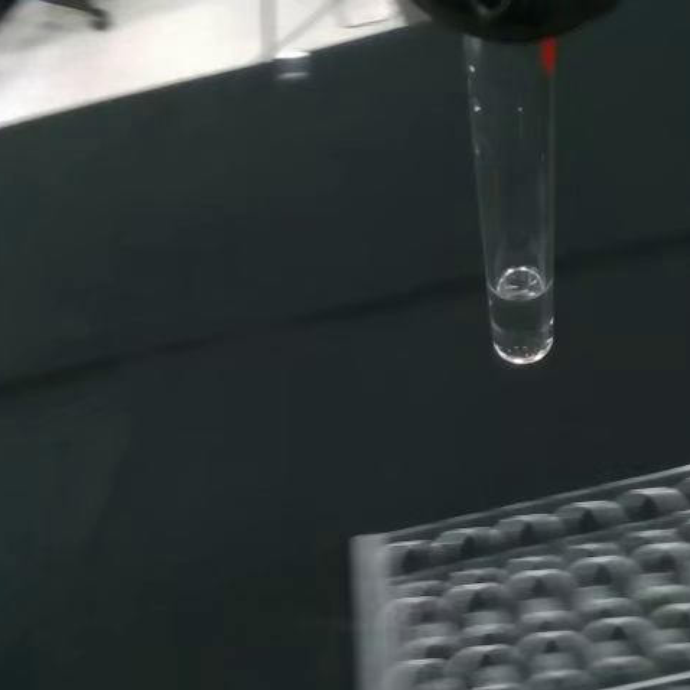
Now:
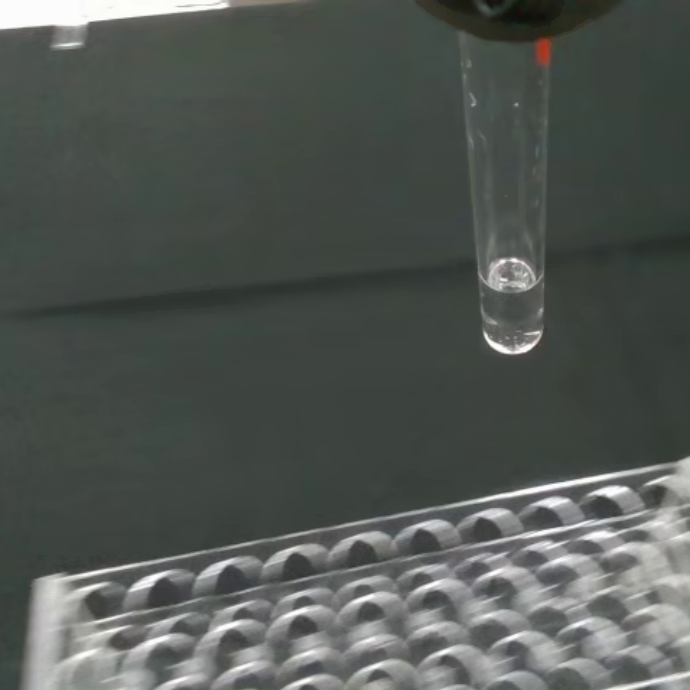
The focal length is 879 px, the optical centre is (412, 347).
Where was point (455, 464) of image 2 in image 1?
out of view
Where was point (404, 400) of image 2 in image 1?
[652, 367]
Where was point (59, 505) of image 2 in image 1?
[348, 481]
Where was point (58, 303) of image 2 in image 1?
[319, 306]
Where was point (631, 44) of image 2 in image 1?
out of view
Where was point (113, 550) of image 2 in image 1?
[400, 518]
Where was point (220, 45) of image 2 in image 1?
[426, 54]
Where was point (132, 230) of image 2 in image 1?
[372, 234]
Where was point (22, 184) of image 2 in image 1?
[272, 205]
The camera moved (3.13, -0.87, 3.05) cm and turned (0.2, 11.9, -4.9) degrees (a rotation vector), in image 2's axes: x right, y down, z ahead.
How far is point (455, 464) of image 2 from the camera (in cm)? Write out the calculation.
In image 1: out of view, so can't triangulate
Depth ≈ 43.5 cm
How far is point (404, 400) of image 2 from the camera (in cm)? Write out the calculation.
In image 1: (652, 367)
Lens distortion: small
Corrected for the turn = (652, 367) rotated by (-0.2, -11.9, 4.9) degrees = (461, 381)
Disparity in x = 461 - 404 = 57 px
Pixels from centre = 461 - 412 = 49 px
Depth = (focal length · move right - pixels from centre · move ahead) / disparity = (879 · 3.13 - 49 · 3.05) / 57 = (2751.27 - 149.45) / 57 = 2601.82 / 57 = 45.6 cm
